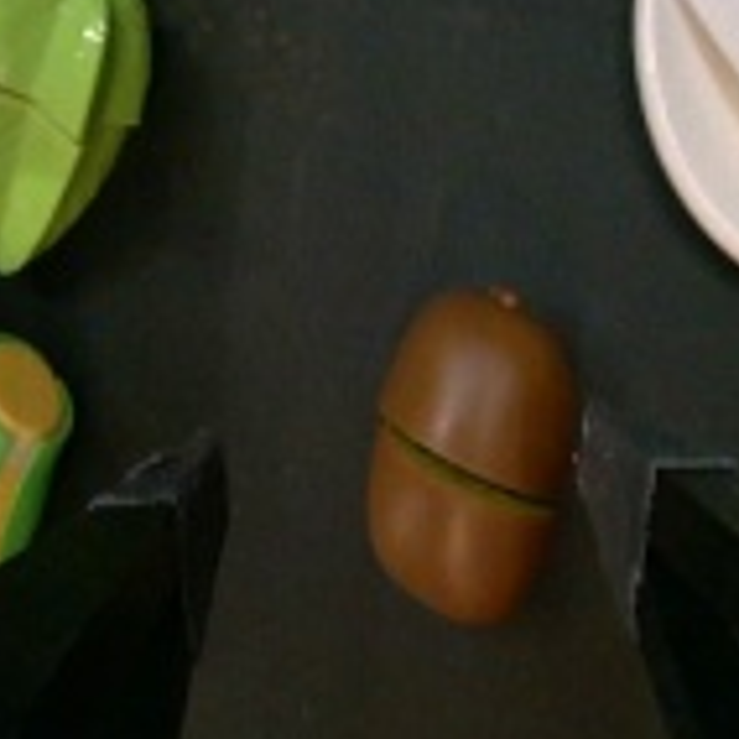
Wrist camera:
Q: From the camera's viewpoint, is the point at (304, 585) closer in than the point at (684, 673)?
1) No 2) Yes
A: 1)
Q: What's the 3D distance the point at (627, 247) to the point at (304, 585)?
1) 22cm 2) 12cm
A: 2)
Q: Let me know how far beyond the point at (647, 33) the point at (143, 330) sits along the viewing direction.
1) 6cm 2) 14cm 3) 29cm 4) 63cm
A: 1)
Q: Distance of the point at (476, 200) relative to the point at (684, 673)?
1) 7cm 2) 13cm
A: 2)
